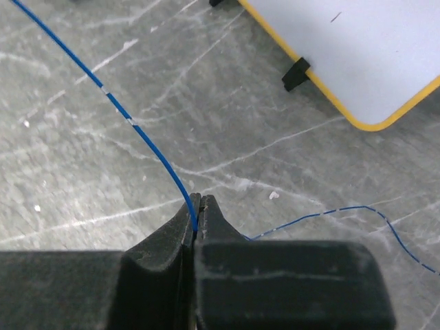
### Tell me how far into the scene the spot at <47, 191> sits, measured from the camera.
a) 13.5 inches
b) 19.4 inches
a)

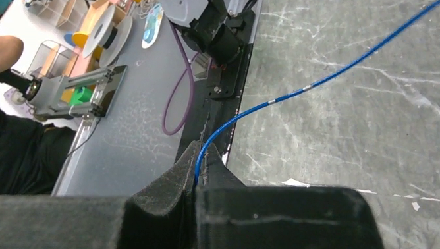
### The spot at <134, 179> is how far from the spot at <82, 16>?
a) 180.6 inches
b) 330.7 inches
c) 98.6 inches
c)

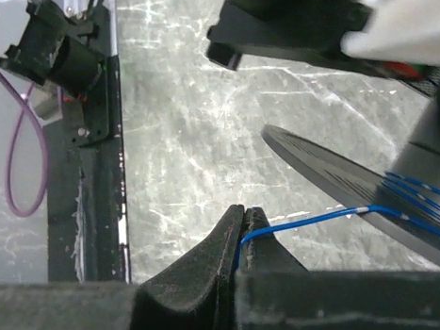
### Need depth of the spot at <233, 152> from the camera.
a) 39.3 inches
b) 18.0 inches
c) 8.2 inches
b)

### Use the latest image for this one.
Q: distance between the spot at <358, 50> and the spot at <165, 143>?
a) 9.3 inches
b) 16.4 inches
b)

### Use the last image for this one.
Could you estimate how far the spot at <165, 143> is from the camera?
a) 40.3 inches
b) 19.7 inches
b)

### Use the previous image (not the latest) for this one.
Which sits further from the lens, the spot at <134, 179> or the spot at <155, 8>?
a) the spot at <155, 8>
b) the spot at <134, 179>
a)

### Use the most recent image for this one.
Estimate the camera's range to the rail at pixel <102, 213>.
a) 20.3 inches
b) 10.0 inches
a)

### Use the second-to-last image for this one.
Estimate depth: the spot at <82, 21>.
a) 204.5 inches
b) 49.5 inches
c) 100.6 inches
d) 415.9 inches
c)

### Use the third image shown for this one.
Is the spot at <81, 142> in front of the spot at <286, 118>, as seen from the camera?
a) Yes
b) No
b)

